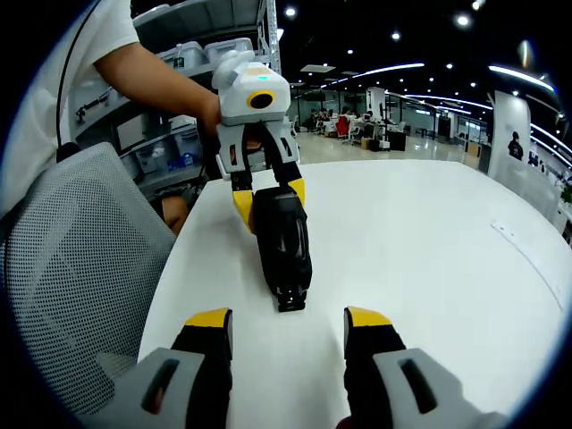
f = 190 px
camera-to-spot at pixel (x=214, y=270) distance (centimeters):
20.6
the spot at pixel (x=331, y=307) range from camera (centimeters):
15.5
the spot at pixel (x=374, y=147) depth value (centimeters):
394.0
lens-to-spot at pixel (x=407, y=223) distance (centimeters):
25.4
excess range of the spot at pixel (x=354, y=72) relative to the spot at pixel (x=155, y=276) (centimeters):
407.2
